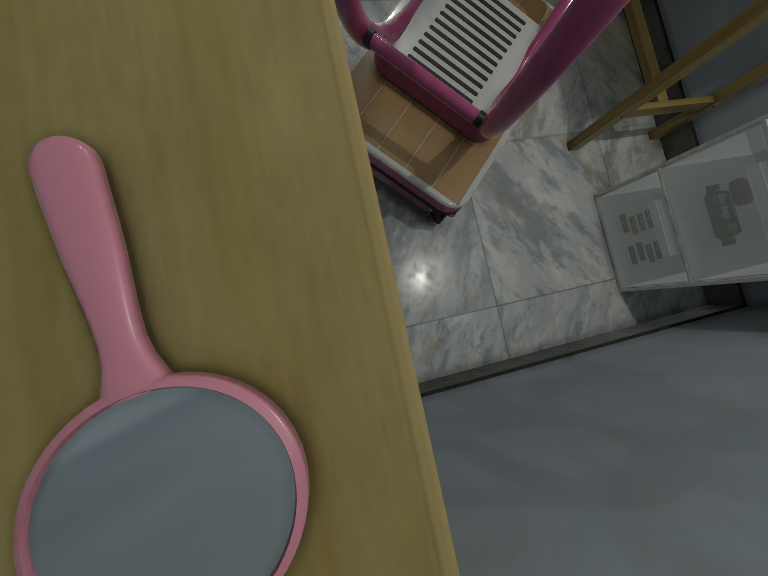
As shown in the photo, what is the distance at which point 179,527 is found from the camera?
0.117 m

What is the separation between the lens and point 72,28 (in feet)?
0.454

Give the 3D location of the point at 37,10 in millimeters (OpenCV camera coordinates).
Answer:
(-175, -140, 137)

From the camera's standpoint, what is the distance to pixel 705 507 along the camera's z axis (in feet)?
0.965

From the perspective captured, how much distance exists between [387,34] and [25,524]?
89.0cm

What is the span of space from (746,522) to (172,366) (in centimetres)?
52.3

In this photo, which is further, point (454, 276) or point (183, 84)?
point (454, 276)

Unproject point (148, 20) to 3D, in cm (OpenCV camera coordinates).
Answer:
(-12.5, -14.2, 14.4)

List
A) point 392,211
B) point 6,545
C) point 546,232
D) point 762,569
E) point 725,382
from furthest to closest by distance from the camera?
point 546,232 → point 392,211 → point 725,382 → point 762,569 → point 6,545

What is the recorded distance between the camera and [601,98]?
43.99 inches

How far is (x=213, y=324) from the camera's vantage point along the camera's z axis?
0.444 feet

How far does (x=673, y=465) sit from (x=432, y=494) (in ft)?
1.430

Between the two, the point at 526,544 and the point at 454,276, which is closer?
the point at 526,544

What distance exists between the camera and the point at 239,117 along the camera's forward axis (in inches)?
5.77

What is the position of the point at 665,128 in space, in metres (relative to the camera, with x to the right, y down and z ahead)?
(1.117, -0.633, 1.075)

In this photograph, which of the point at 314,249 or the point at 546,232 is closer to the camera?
the point at 314,249

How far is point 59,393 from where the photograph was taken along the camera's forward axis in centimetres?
12.3

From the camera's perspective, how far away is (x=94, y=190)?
0.124 metres

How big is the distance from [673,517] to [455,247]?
77.9cm

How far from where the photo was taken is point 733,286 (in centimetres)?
101.7

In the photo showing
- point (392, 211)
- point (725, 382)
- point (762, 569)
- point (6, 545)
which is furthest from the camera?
point (392, 211)

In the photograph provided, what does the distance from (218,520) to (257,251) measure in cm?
12.3
